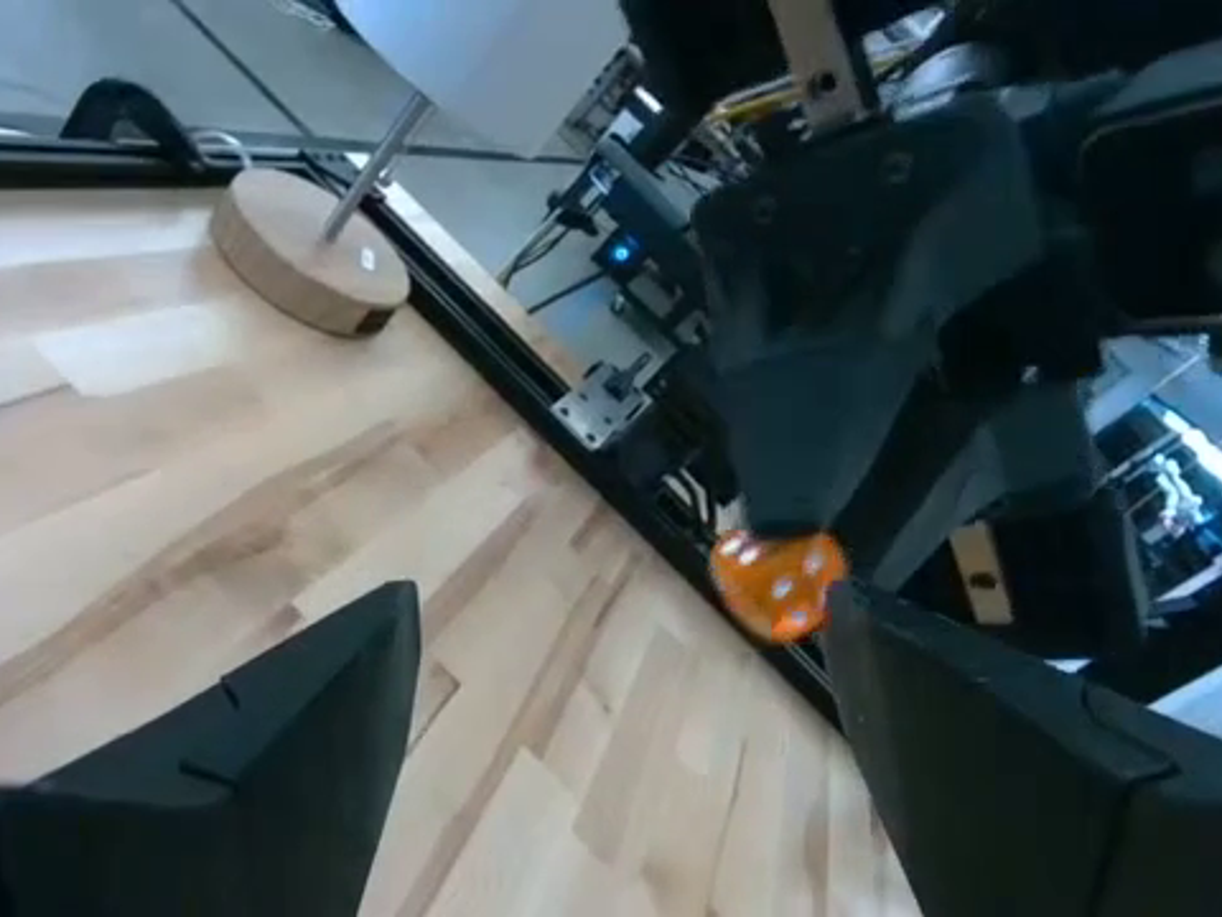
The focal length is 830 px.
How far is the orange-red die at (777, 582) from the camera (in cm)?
11.7
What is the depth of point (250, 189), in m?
0.553
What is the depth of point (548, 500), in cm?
60.9
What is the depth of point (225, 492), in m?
0.401
